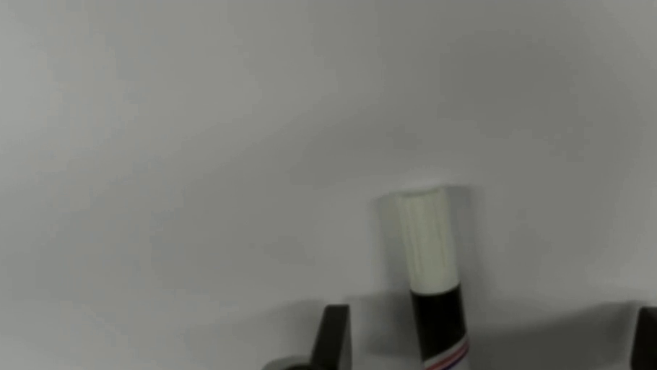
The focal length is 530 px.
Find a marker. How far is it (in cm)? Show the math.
Position in the image: (424, 219)
Edge pixels: (415, 321), (464, 314)
Size in the image = √((464 − 415)² + (321 − 314)²) = 49 px
Real size ≈ 1.5 cm
Distance from the camera = focal length × real size ÷ size in the image = 530 × 1.5 ÷ 49 = 16.2 cm
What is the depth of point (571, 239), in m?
0.162
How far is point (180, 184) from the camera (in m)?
0.159
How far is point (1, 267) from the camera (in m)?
0.170
